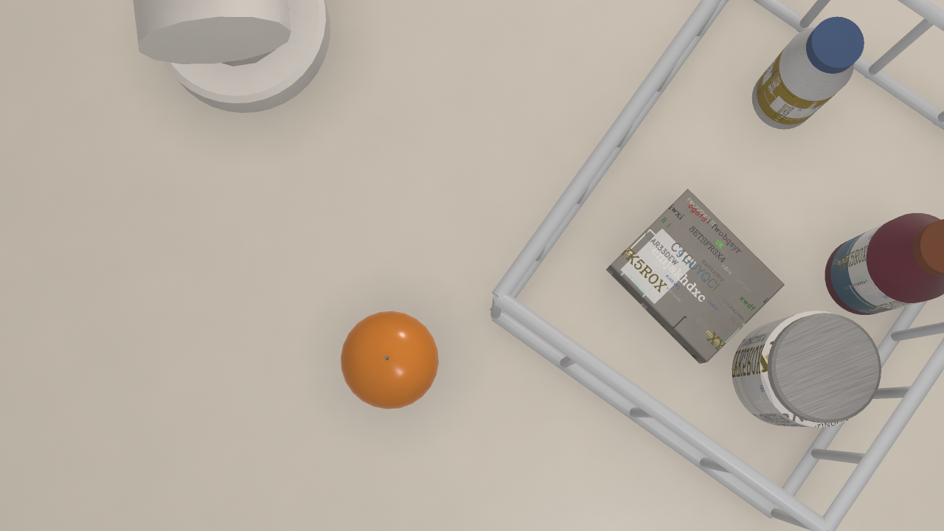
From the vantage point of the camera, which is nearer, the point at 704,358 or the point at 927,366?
the point at 927,366

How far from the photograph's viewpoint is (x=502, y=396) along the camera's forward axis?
0.861 m

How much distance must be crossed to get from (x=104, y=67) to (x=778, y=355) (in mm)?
482

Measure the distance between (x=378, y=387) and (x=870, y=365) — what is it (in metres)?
0.292

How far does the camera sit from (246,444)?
2.817ft

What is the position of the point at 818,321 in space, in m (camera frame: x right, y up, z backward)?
(0.199, -0.032, -0.754)

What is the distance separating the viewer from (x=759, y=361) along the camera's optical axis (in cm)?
77.5

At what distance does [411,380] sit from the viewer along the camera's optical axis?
0.811 metres

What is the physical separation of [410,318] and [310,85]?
0.587ft

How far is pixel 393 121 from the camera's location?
883mm

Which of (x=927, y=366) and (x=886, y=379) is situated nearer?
(x=927, y=366)

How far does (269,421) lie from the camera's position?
2.822 feet

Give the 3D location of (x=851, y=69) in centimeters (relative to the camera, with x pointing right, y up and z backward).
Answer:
(22.5, 11.6, -77.9)

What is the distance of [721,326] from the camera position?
0.835 m

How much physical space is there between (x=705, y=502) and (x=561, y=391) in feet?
0.386

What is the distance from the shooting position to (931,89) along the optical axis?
2.898 feet
